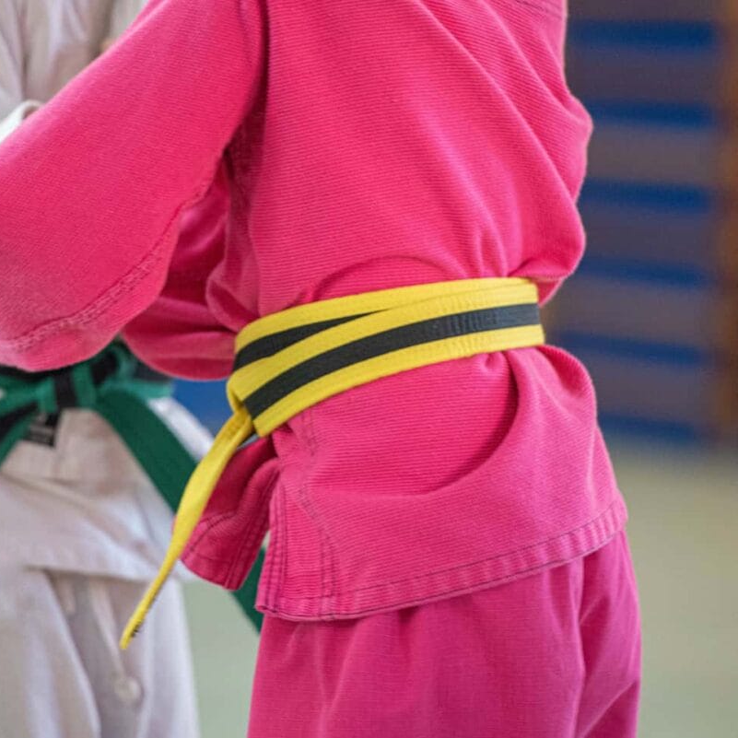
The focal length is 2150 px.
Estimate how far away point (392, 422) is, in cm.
144.3
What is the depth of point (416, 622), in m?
1.419
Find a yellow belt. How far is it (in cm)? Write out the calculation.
Position in the image: (342, 365)
Opposite edges: (120, 639), (518, 278)
Apparent span = √((518 − 120)² + (639 − 278)²) = 537 px
True span ≈ 37.0 cm
Depth = focal length × true span / apparent span = 2150 × 37.0 / 537 = 148.1 cm
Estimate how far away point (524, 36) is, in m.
1.502
